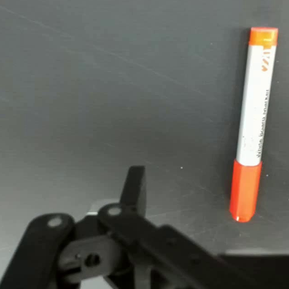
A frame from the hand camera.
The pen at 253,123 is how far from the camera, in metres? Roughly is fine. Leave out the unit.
0.22
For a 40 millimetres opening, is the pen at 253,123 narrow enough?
Yes.
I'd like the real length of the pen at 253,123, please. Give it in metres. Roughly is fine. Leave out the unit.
0.14
